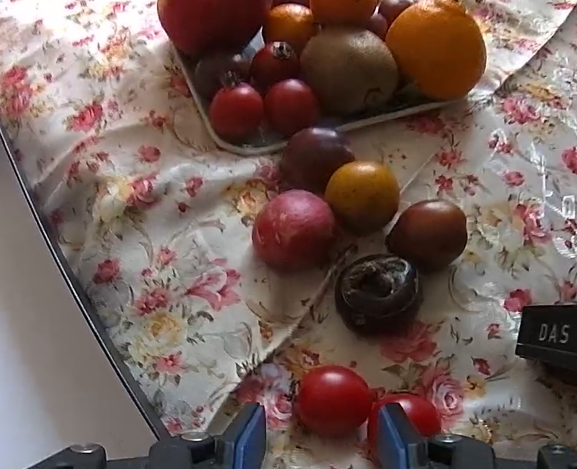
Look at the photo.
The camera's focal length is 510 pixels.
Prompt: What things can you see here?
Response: I see a flowery cloth, a tray of assorted fruit, several loose tomatoes and other round produce, a plain white surface at the left, and parts of a black gripper.

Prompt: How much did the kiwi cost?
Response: I can't tell its price from the photo.

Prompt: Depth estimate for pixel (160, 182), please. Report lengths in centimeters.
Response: 26.8 centimetres

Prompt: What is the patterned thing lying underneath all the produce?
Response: A floral cloth

